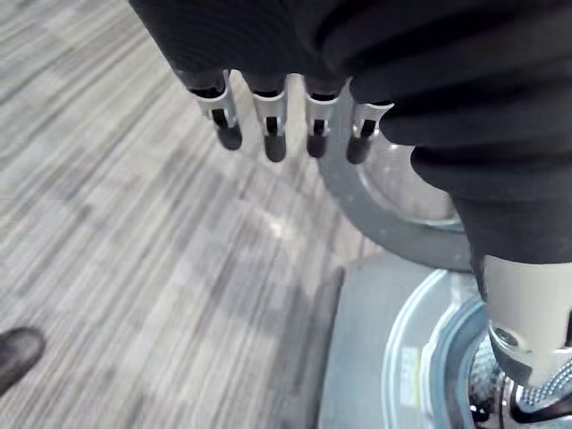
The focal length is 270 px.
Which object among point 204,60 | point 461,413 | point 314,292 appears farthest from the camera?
point 314,292

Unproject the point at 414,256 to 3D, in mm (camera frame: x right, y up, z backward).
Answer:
(206, -56, -459)

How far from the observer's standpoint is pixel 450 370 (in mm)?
411

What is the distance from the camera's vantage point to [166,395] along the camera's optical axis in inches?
17.85

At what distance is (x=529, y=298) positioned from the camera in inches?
4.61

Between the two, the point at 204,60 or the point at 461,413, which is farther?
the point at 461,413

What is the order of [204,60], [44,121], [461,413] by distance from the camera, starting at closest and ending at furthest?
1. [204,60]
2. [461,413]
3. [44,121]

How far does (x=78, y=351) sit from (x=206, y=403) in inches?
8.78

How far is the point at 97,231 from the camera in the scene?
475mm

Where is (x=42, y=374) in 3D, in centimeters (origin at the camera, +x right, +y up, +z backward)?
(-35.9, -21.7, -38.5)

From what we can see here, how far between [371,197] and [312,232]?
0.345 meters

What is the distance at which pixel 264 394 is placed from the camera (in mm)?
537

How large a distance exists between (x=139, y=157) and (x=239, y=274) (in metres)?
0.317

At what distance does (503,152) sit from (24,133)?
66.2 cm

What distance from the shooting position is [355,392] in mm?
513

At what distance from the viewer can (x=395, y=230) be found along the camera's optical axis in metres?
0.448

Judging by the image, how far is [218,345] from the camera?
51.9cm

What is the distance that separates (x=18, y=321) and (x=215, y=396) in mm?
326

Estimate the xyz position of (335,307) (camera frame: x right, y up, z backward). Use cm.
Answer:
(11.3, -22.2, -71.4)

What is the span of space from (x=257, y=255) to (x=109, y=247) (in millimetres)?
288

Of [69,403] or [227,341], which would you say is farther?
[227,341]

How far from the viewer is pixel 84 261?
45.1 centimetres

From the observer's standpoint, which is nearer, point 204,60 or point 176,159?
point 204,60
